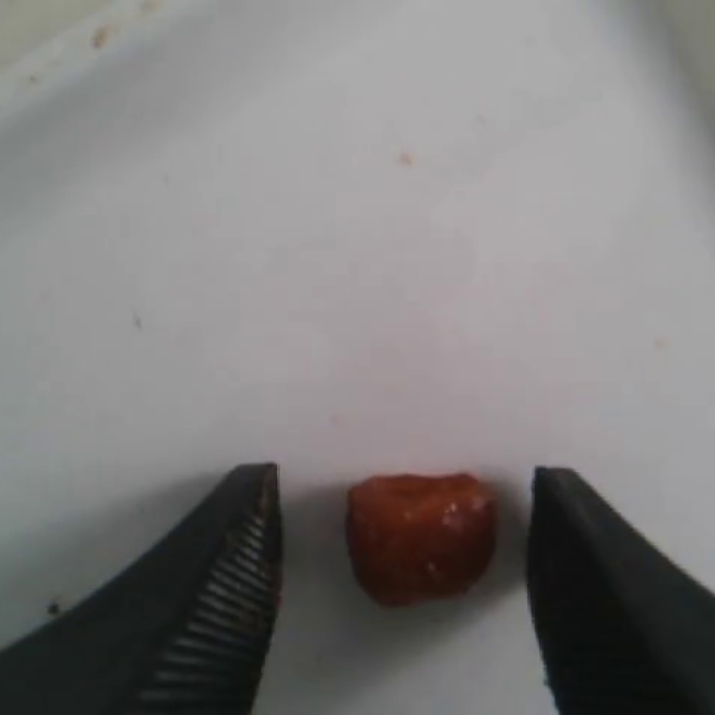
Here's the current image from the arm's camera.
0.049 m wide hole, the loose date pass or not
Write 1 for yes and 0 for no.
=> 1
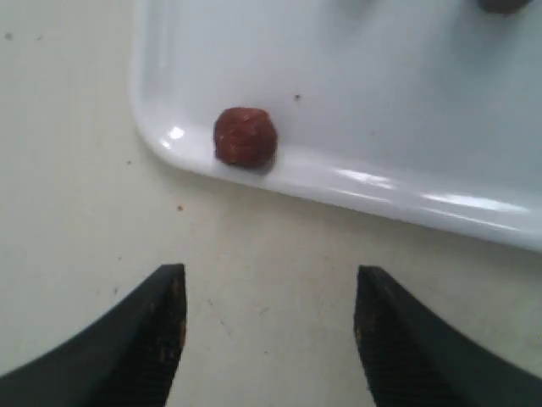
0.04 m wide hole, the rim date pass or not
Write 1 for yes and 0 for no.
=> 1
